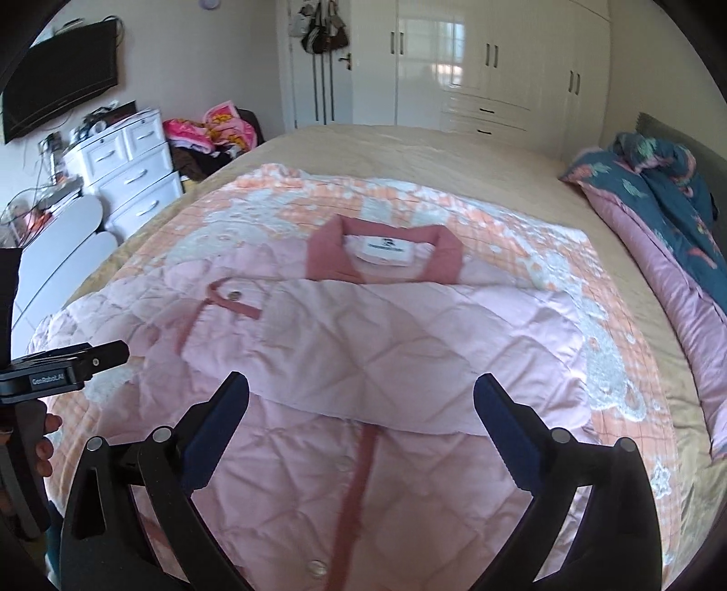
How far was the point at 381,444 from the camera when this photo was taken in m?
0.219

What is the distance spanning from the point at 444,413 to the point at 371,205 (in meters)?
0.458

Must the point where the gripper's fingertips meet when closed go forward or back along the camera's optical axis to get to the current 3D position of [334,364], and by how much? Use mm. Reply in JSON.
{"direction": "forward", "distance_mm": 115}

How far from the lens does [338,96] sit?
2404 millimetres

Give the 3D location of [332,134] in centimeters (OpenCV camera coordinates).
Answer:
(-13.7, -78.1, 116.0)

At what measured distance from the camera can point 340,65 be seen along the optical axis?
212.1 centimetres

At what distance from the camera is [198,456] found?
0.205 ft

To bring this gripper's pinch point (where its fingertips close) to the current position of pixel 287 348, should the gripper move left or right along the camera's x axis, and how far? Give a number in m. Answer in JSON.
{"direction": "left", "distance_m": 0.070}

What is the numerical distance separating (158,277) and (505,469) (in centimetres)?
51.1

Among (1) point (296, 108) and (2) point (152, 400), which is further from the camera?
(1) point (296, 108)

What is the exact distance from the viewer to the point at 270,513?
0.164 m

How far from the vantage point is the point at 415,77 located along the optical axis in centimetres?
176.0

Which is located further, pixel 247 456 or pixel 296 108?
pixel 296 108

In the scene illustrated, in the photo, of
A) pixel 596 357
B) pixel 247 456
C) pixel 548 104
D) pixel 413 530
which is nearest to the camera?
pixel 413 530

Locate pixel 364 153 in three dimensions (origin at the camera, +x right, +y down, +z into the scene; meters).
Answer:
(0.011, -0.517, 0.897)

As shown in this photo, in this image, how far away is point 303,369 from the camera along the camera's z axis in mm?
238

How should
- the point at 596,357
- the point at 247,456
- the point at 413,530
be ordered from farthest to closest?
the point at 596,357, the point at 247,456, the point at 413,530

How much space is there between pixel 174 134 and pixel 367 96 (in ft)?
5.347

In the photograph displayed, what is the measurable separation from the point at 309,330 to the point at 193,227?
0.451m

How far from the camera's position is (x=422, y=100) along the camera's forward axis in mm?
1896

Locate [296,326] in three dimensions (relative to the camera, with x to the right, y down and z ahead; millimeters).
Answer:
(-64, 27, 268)

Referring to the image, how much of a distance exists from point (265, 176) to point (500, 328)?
0.637 metres

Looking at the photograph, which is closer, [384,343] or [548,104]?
[384,343]

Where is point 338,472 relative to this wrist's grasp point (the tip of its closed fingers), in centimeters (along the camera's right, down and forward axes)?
(-2.0, 10.7, 7.0)

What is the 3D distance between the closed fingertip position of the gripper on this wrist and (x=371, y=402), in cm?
10.6

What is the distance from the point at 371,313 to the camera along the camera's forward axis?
0.944 ft

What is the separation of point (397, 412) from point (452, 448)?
6.3 centimetres
